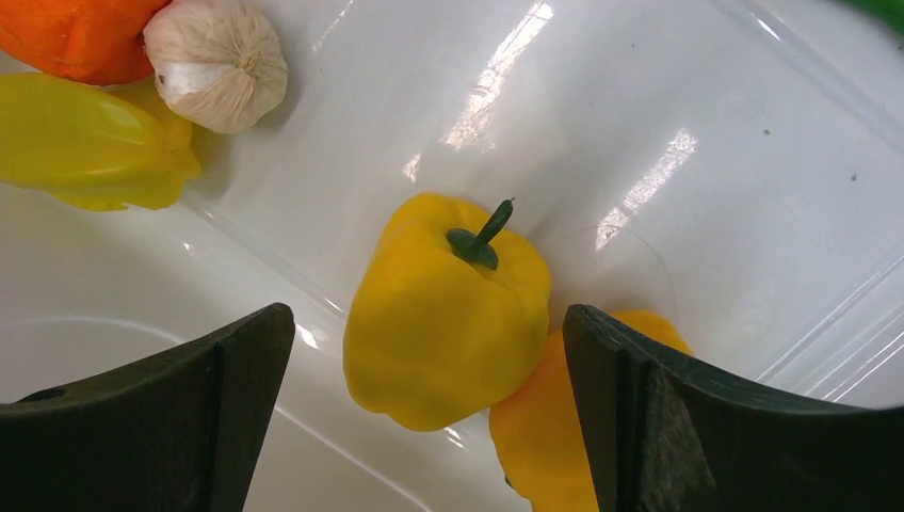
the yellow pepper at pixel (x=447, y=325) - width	0.07 m.
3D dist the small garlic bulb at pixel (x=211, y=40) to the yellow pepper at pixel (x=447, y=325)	0.13 m.
